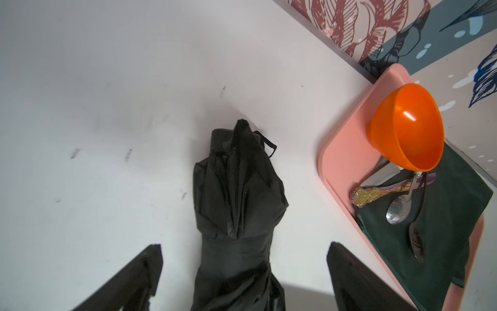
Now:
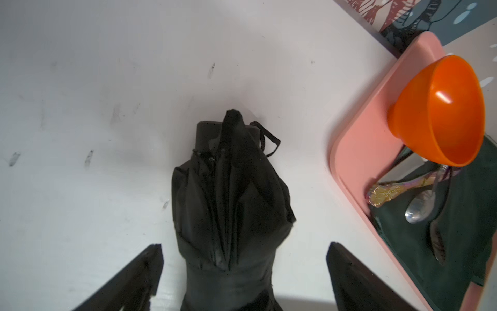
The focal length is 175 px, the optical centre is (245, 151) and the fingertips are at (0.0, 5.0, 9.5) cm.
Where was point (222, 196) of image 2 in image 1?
[233, 182]
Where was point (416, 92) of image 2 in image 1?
[385, 111]
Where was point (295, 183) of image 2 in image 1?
[290, 183]
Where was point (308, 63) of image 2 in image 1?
[299, 86]
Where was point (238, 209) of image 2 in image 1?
[245, 191]
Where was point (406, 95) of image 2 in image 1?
[378, 113]
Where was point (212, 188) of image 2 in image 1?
[226, 177]
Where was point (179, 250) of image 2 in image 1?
[197, 226]
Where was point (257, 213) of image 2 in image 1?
[259, 195]
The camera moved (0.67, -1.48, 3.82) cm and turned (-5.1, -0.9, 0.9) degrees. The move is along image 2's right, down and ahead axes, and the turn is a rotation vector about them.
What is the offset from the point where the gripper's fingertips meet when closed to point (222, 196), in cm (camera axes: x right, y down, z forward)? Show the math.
Match in image 1: (233, 182)
Lens distortion: small
With the camera's turn undone = (233, 182) rotated by (5.1, 0.9, -0.9) degrees = (236, 166)
Disparity in y = 166 - 196 = -30 px
Pixels from centre = 166 - 151 = 15 px
Depth = (focal length * move down - pixels from centre * move ahead) / disparity = (175 * (-1.48) - 15 * 3.82) / (-30) = (-259 - 57.3) / (-30) = -316.3 / (-30) = 10.5 cm
Right of the camera ~ -1.4 cm
Down from the camera ~ 2.5 cm
Offset = (right, down, depth) - fingertips = (-1.4, 2.5, 10.5) - (0.0, 5.0, 9.5) = (-1.4, -2.5, 1.0) cm
Is that point where the fingertips would close? no
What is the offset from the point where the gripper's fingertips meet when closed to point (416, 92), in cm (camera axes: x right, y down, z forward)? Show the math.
Match in image 1: (385, 111)
Lens distortion: small
With the camera's turn undone = (385, 111) rotated by (5.1, 0.9, -0.9) degrees = (392, 91)
Disparity in x = 392 - 416 = -24 px
Pixels from centre = 392 - 245 = 147 px
Depth = (focal length * move right - pixels from centre * move ahead) / disparity = (175 * 0.67 - 147 * 3.82) / (-24) = (117.25 - 561.54) / (-24) = -444.29 / (-24) = 18.5 cm
Right of the camera ~ 18.2 cm
Down from the camera ~ -5.9 cm
Offset = (right, down, depth) - fingertips = (18.2, -5.9, 18.5) - (0.0, 5.0, 9.5) = (18.2, -10.9, 9.0) cm
Is that point where the fingertips would close? no
